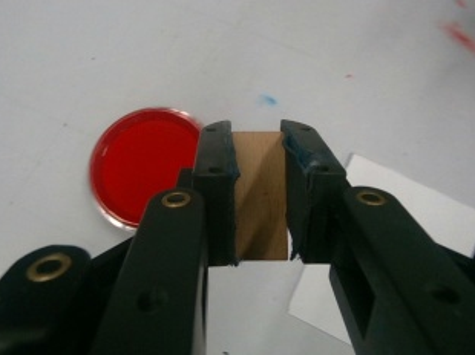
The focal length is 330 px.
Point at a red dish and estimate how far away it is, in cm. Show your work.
Position in the image: (144, 167)
Edge pixels: (98, 204), (181, 112)
Size in the image = sqrt((181 - 98)^2 + (204 - 112)^2) = 124 px
Physical size: about 7.4 cm
Distance from the camera = focal length * physical size / size in the image = 330 * 7.4 / 124 = 19.7 cm
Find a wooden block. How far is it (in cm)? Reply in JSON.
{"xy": [261, 195], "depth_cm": 9.4}
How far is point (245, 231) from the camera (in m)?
0.094
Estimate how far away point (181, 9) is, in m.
0.249
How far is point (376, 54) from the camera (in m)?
0.237
